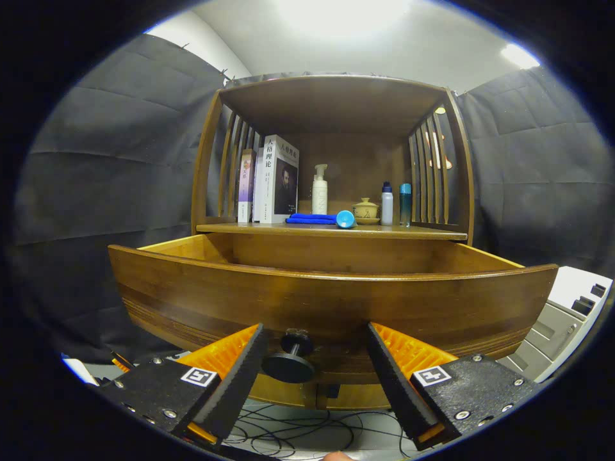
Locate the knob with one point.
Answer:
(291, 358)

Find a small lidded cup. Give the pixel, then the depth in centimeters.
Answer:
[366,210], 54.9 centimeters

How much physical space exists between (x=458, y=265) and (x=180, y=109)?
1415 mm

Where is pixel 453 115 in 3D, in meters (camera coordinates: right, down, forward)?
(0.294, -0.277, 0.285)

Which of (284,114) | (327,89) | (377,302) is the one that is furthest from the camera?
(284,114)

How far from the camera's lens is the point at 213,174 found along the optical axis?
98.9 cm

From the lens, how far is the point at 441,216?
16.69 inches

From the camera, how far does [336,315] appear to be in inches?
5.51

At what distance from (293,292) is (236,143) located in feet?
1.733

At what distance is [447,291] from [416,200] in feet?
1.871

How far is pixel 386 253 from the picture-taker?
0.430 m

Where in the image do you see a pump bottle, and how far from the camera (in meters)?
(319,190), 0.589 meters

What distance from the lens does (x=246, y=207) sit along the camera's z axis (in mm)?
553

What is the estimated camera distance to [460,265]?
11.09 inches

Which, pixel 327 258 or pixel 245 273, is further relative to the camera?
pixel 327 258

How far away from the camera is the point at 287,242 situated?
1.511 feet

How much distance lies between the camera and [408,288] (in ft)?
0.420

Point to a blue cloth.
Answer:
[311,221]

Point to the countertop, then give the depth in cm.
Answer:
(425, 233), 31.9 cm

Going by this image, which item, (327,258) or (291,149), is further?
(291,149)

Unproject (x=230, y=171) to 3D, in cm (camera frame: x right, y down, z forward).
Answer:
(-20.5, -18.3, 51.6)

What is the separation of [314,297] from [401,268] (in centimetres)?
35.7
